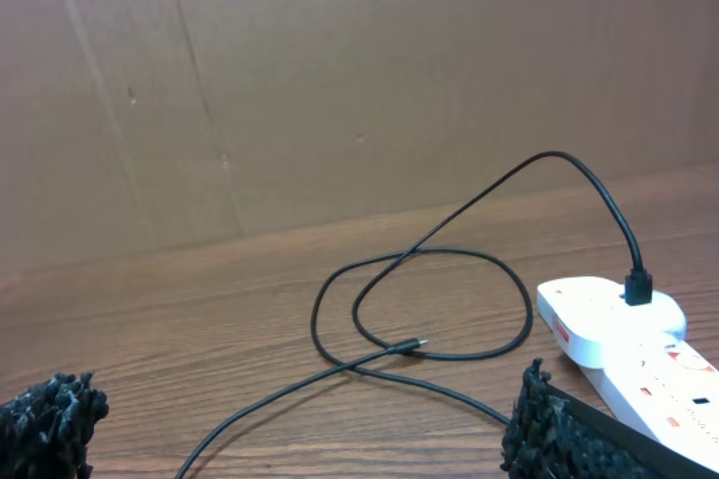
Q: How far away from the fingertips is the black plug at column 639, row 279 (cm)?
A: 27.5 cm.
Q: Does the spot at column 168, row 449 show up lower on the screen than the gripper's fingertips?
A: Yes.
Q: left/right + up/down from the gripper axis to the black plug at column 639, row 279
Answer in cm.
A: Right by 20.9 cm; down by 6.5 cm.
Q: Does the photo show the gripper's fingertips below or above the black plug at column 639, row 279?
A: Below.
